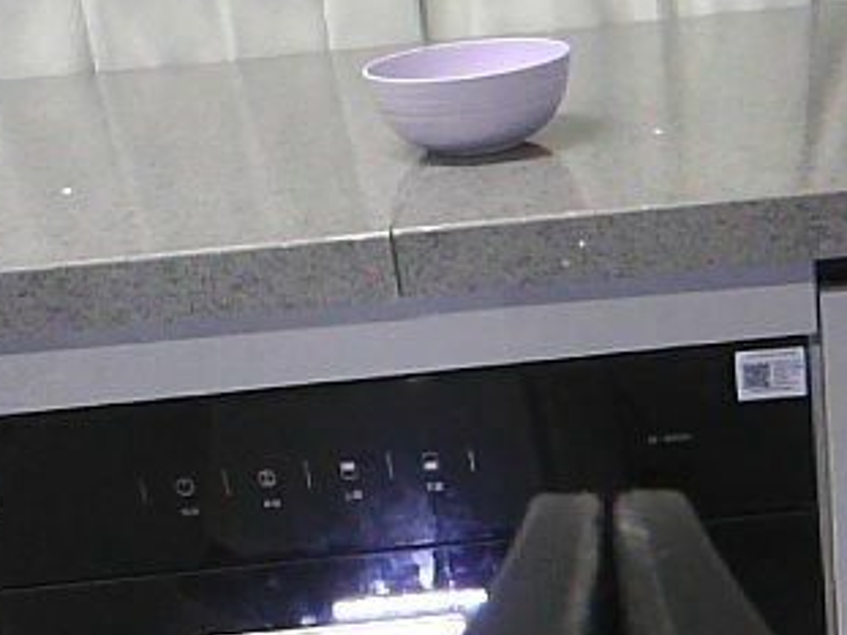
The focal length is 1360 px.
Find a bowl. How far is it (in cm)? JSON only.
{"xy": [477, 94], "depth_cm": 81.2}
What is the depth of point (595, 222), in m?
0.720
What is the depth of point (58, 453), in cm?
77.9
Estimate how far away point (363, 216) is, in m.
0.753
